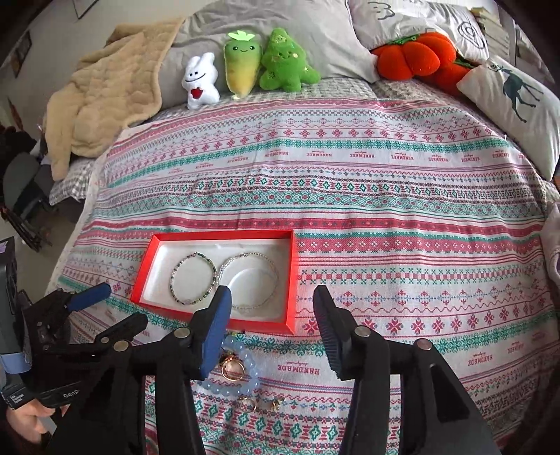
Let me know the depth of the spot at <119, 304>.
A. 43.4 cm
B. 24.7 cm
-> B
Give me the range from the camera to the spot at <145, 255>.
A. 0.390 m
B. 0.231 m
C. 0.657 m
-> B
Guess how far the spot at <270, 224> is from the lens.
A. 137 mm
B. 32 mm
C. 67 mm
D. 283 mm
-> D
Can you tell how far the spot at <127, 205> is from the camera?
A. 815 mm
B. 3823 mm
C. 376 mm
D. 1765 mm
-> C
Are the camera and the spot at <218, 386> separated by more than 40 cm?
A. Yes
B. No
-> B
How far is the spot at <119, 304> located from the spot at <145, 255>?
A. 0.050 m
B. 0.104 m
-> B
